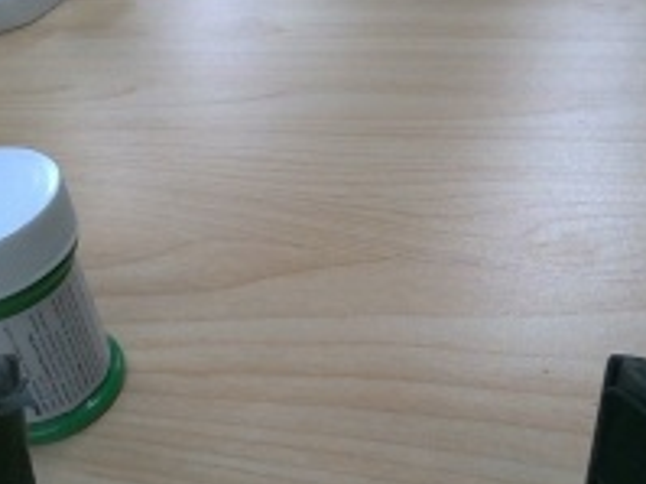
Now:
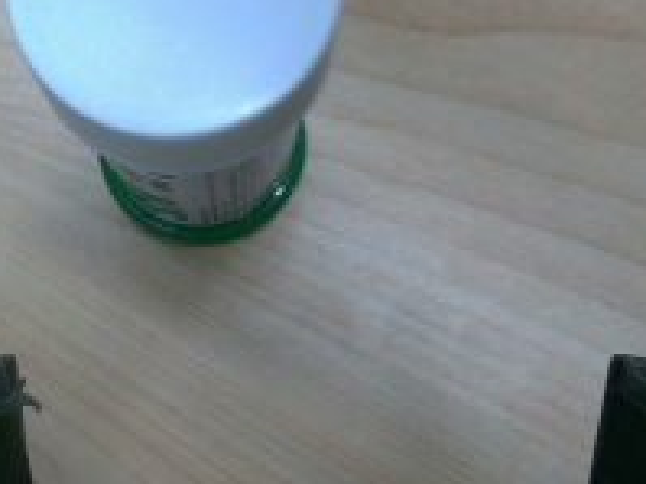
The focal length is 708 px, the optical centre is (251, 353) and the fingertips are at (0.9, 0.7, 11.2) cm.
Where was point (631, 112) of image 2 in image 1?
[366, 298]
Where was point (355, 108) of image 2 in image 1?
[161, 339]
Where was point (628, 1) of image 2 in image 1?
[345, 248]
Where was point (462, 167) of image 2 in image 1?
[247, 354]
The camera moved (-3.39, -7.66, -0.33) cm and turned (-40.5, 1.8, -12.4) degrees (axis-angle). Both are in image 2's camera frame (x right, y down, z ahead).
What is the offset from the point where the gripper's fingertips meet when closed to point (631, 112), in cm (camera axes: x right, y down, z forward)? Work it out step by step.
Match in image 1: (366, 298)
Lens distortion: small
Corrected for the turn = (366, 298) rotated by (40.5, -1.8, 12.4) degrees = (464, -303)
Disparity in y = -303 − 112 = -415 px
Pixels from centre = -303 − 353 = -656 px
Depth = (focal length × move down − pixels from centre × move ahead) / disparity = (708 × (-7.66) − (-656) × (-0.33)) / (-415) = (-5423.28 − 216.48) / (-415) = -5639.76 / (-415) = 13.6 cm
Right of the camera = (x − centre x) × depth / focal length = (631 − 251) × 13.6 / 708 = 7.3 cm
Down from the camera = (y − centre y) × depth / focal length = (112 − 353) × 13.6 / 708 = -4.6 cm
Offset = (right, down, depth) − fingertips = (7.3, -4.6, 13.6) − (0.9, 0.7, 11.2) = (6.4, -5.3, 2.4) cm
Is that point where the fingertips would close? no
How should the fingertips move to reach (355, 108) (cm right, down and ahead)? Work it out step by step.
Match in image 1: (161, 339)
Lens distortion: small
Corrected for the turn = (161, 339) rotated by (40.5, -1.8, 12.4) degrees = (178, -307)
Disparity in y = -307 − 108 = -415 px
Pixels from centre = -307 − 353 = -660 px
Depth = (focal length × move down − pixels from centre × move ahead) / disparity = (708 × (-7.66) − (-660) × (-0.33)) / (-415) = (-5423.28 − 217.8) / (-415) = -5641.08 / (-415) = 13.6 cm
Right of the camera = (x − centre x) × depth / focal length = (355 − 251) × 13.6 / 708 = 2.0 cm
Down from the camera = (y − centre y) × depth / focal length = (108 − 353) × 13.6 / 708 = -4.7 cm
Offset = (right, down, depth) − fingertips = (2.0, -4.7, 13.6) − (0.9, 0.7, 11.2) = (1.1, -5.4, 2.4) cm
Is that point where the fingertips would close? no
